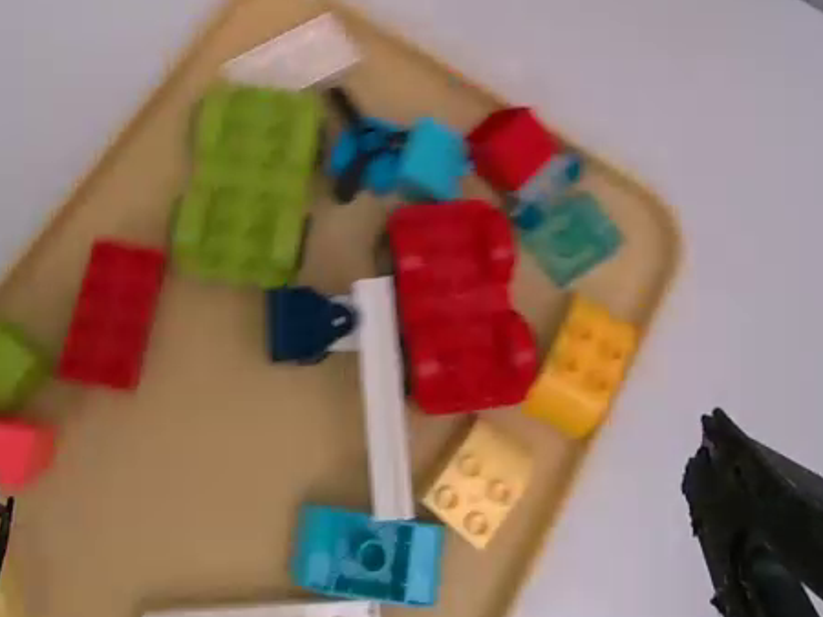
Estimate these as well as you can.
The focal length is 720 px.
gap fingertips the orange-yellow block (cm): 26
